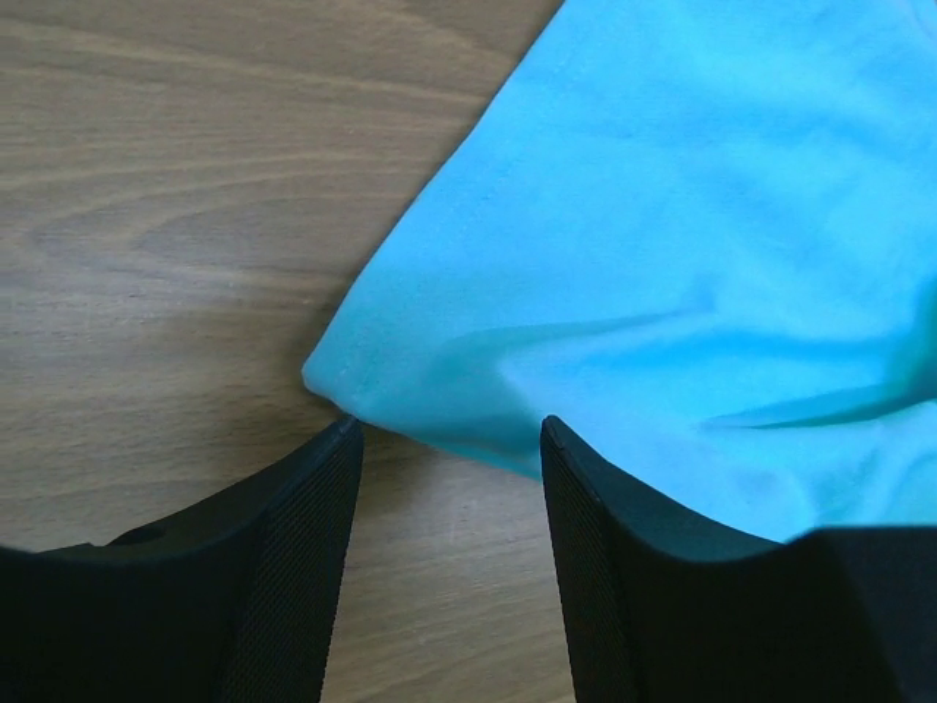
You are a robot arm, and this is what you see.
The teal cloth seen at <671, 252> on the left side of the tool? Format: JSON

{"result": false}

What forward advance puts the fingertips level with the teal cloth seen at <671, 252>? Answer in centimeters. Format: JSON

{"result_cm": 7.9}

